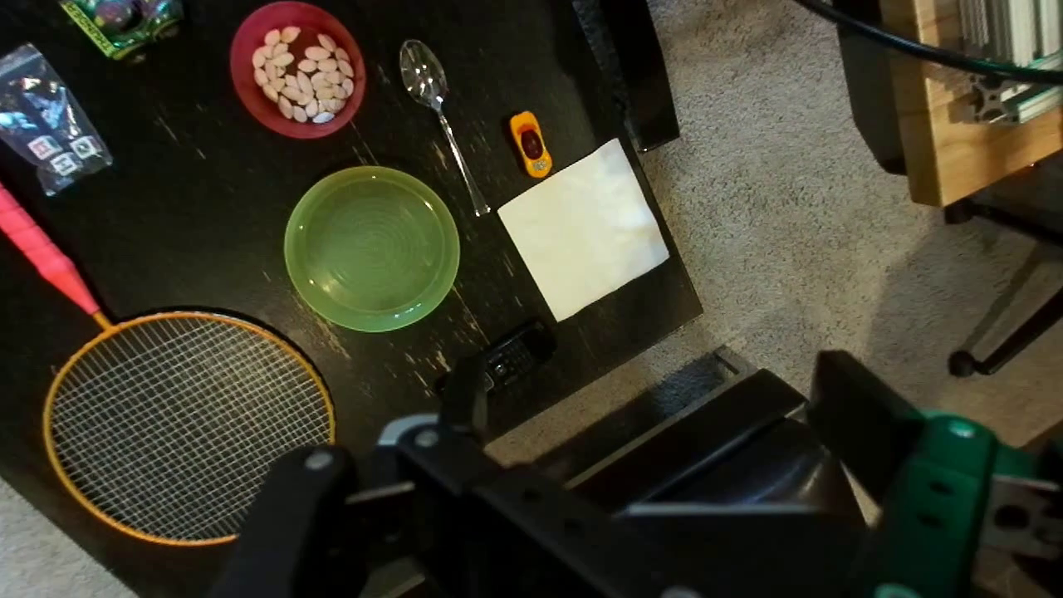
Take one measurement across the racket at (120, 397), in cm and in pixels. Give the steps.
Physical size: about 24.0 cm
Edges: (69, 492), (167, 312)
Size in pixels = sqrt((167 - 69)^2 + (492 - 312)^2) = 205 px
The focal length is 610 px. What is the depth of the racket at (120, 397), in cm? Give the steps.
Distance from the camera = focal length * physical size / size in pixels = 610 * 24.0 / 205 = 71.4 cm
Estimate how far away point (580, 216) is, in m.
0.73
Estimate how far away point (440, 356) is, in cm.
74.5
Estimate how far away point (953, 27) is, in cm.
42.4
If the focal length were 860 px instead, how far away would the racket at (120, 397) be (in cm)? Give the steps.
Distance from the camera = focal length * physical size / size in pixels = 860 * 24.0 / 205 = 100.7 cm
